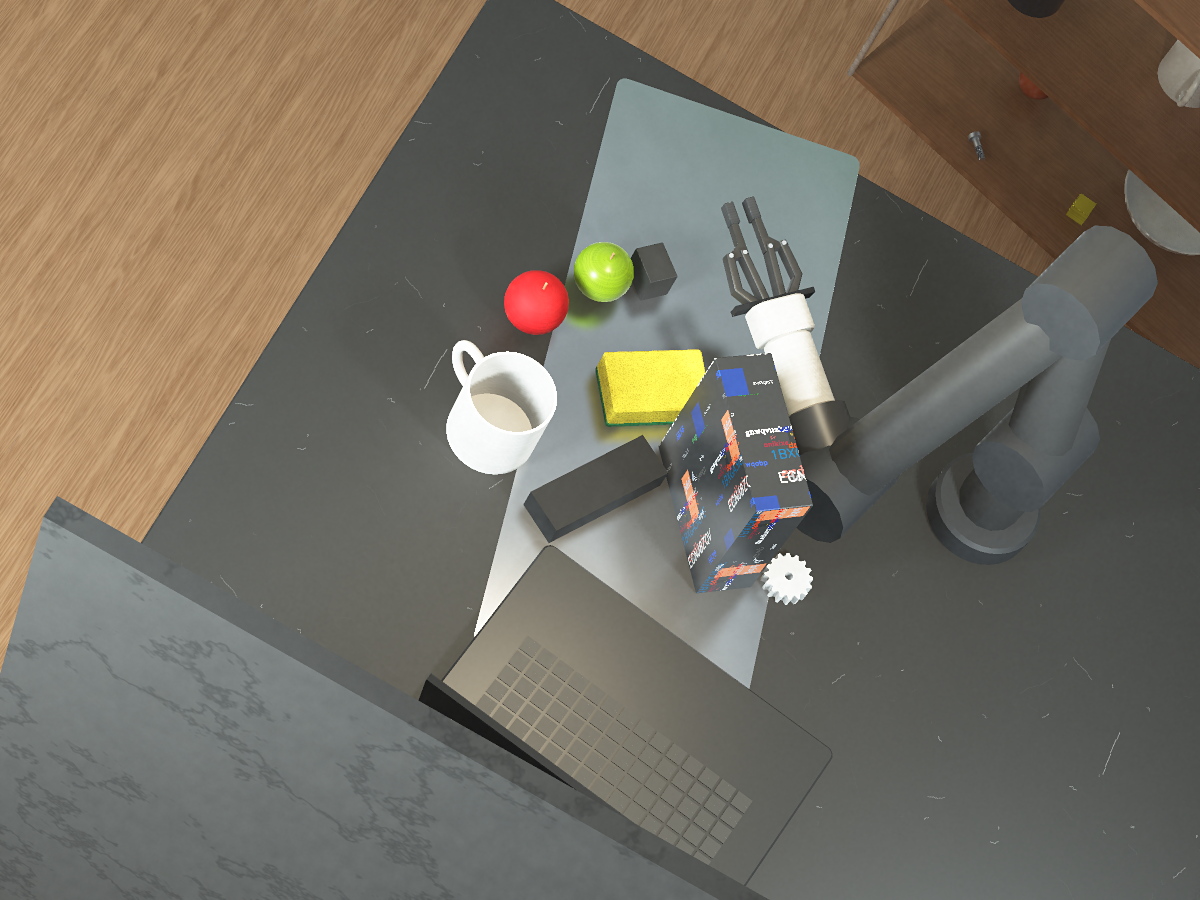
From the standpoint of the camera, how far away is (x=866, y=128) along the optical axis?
4642mm

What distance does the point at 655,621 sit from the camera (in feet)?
10.331

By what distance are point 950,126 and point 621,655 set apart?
5.727 feet

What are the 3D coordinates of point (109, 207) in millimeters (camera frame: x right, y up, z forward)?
(-638, 316, 4268)

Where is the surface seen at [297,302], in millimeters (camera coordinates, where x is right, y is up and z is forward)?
(-296, 144, 3211)

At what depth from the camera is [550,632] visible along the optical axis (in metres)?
3.114

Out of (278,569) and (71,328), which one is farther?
(71,328)

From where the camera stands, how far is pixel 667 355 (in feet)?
10.676

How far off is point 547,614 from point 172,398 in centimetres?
118.2

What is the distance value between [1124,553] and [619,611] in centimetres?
55.3

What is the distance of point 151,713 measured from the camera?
258.9cm

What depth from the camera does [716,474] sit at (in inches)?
122.23

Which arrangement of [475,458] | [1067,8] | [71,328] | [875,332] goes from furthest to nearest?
[1067,8] → [71,328] → [875,332] → [475,458]

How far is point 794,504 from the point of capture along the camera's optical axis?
3033 mm

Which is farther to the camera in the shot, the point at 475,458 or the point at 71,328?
the point at 71,328

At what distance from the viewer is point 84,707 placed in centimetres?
263.9

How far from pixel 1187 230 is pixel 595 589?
71.63 inches
